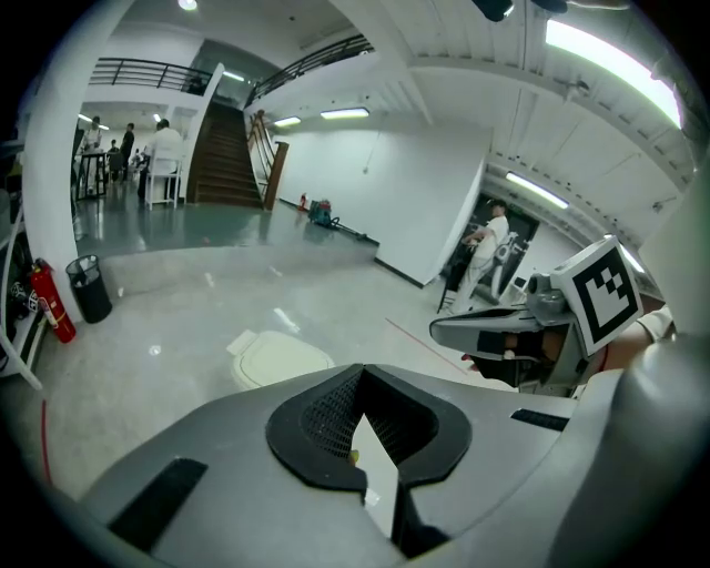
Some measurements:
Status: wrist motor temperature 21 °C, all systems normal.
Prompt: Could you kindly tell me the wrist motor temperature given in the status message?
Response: 21 °C

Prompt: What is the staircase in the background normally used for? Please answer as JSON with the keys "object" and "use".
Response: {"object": "staircase", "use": "walking up and down between floors"}

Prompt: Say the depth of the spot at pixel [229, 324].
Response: About 2.8 feet from the camera.

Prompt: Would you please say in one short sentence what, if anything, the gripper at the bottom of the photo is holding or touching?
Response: There is a thin, flat, pale pointed piece between the gripper's black jaws, but I can't tell for sure what it is or whether it is being held.

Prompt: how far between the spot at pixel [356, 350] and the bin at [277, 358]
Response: Around 2.4 feet, point to point.

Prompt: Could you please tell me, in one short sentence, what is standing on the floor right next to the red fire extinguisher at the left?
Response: A black waste bin is standing next to the red fire extinguisher.

